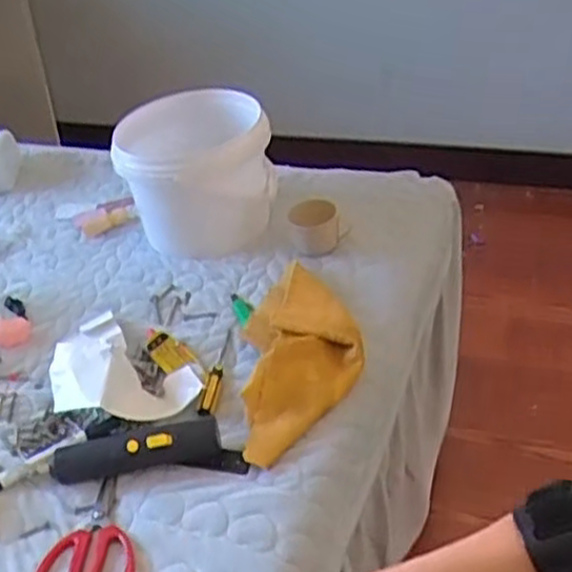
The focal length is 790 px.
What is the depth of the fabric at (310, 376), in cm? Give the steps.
Endpoints: (354, 317), (245, 460)
Actual size ≈ 18.6 cm
Size in pixels = √((354 - 245)² + (460 - 317)²) = 180 px
Distance = focal length · actual size / size in pixels = 790 · 18.6 / 180 = 81.6 cm
